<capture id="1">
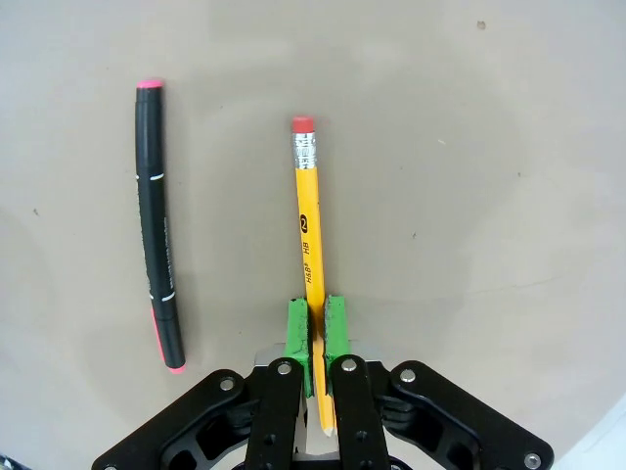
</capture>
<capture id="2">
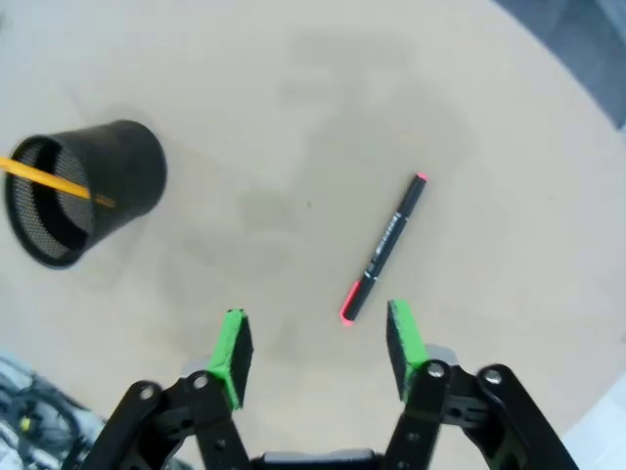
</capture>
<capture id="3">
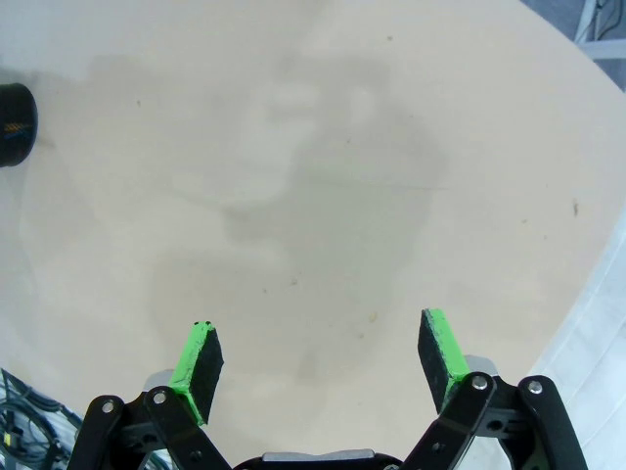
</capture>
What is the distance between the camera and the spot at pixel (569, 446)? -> 6.6 cm
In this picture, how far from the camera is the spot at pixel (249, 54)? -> 23.3 cm
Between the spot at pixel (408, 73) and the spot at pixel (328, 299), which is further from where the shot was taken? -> The spot at pixel (328, 299)
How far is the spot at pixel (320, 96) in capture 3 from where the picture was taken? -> 24.6 cm
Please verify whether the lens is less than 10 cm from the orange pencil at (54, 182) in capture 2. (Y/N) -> N
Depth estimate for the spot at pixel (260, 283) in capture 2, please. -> 28.1 cm
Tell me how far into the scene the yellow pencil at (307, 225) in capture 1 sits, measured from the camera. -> 12.7 cm
